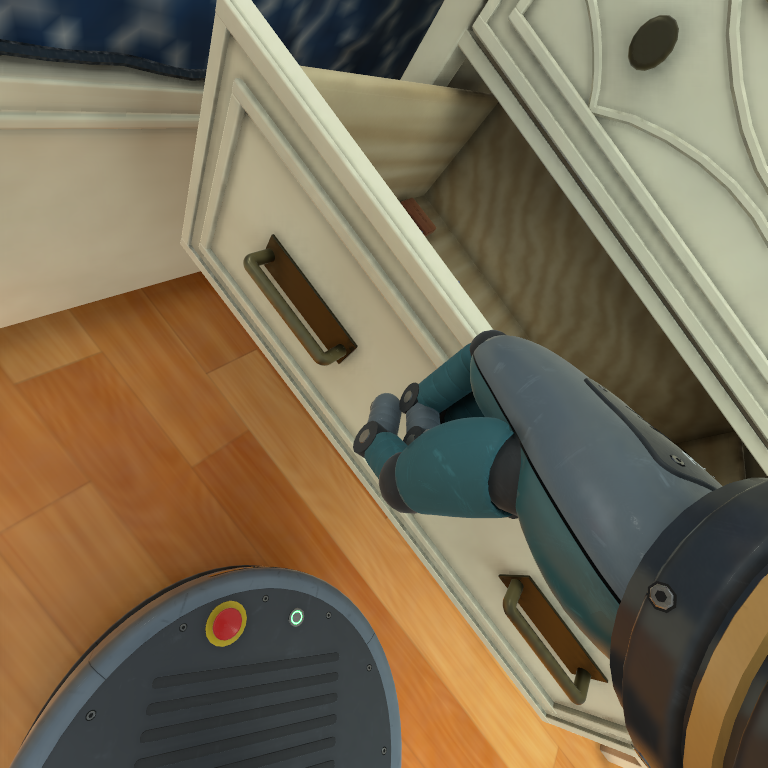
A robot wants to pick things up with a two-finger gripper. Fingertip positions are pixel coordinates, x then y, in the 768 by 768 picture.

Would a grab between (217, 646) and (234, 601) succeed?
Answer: Yes

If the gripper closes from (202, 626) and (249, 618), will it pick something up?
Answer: Yes

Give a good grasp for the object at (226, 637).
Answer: [[210, 649], [241, 599]]

